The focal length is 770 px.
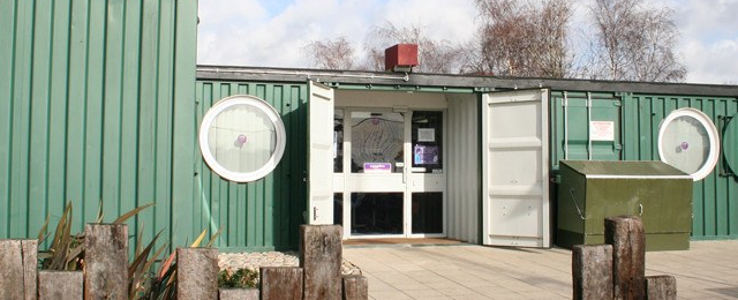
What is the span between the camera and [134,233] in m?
5.57

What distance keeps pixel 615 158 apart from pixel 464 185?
7.60ft

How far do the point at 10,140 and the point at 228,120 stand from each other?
5.15 metres

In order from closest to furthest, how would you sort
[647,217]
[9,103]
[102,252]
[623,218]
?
[102,252], [623,218], [9,103], [647,217]

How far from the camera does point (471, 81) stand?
11217 millimetres

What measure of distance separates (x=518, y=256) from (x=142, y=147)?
19.6 feet

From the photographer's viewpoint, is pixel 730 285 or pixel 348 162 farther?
pixel 348 162

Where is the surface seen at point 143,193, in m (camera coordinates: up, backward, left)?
(-0.32, -5.65, 1.66)

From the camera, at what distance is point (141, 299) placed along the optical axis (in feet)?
15.6

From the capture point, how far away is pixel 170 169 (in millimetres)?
5684

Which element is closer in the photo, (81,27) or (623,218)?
(623,218)

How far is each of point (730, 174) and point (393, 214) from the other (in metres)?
5.35

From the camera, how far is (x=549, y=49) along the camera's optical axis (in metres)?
30.2

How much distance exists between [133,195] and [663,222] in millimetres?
7638

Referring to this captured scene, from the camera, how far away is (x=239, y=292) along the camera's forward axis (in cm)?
335

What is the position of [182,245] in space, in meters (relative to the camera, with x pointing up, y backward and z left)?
(-0.69, -5.58, 1.35)

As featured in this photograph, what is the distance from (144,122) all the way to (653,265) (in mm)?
6419

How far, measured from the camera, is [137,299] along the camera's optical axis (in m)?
4.70

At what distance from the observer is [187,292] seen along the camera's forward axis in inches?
129

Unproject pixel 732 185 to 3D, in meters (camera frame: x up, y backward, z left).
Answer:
(-0.55, -12.17, -5.75)

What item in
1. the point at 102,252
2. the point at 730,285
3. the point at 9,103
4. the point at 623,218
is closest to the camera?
the point at 102,252

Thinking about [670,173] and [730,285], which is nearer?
[730,285]

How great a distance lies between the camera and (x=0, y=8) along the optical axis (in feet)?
18.2
